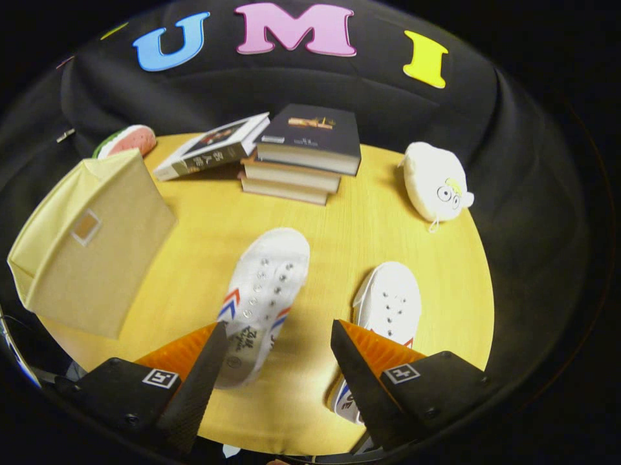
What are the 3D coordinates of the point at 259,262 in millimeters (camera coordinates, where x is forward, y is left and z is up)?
(249, 62, -42)

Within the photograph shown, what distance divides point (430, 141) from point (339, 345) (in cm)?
89.0

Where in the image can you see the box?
(93, 246)

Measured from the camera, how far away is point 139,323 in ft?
0.69

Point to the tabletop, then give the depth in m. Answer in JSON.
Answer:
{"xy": [339, 225], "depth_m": 0.360}

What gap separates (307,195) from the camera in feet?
1.26

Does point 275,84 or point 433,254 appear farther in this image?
point 275,84

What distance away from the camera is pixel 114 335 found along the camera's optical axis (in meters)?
0.18

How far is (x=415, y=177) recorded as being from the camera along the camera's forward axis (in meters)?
0.37

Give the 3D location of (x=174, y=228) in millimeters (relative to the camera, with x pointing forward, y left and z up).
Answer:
(333, 248, 11)

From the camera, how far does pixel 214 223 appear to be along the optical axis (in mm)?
345

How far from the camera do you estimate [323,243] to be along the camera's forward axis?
1.092ft

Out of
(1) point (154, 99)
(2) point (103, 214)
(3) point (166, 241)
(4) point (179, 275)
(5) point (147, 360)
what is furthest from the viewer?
(1) point (154, 99)

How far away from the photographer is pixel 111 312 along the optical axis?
0.594 feet

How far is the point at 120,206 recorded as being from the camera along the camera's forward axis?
7.55 inches

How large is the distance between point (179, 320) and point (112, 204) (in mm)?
203

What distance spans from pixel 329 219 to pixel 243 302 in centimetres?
22.1

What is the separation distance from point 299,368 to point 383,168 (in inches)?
20.39

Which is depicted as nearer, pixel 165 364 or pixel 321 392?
pixel 165 364
